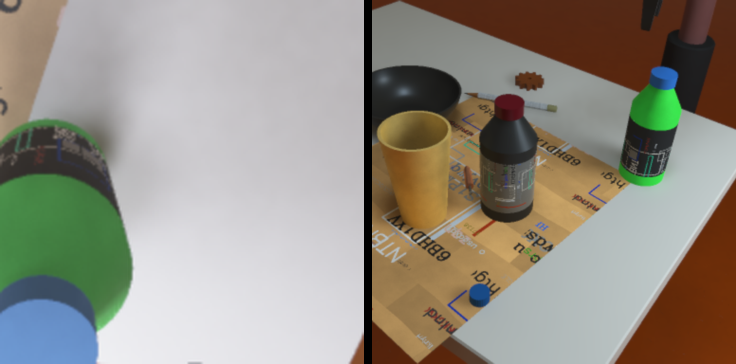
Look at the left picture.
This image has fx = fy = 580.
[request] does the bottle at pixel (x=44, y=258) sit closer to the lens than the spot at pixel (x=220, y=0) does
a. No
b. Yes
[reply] b
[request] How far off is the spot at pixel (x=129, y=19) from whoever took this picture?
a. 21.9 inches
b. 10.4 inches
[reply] b
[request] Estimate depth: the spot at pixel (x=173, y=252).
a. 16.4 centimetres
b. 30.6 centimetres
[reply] b
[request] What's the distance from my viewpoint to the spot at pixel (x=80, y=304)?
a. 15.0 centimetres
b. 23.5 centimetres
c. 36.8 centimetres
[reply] a
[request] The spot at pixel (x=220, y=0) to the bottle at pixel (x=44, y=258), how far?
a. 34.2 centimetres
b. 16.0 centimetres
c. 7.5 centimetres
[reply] b
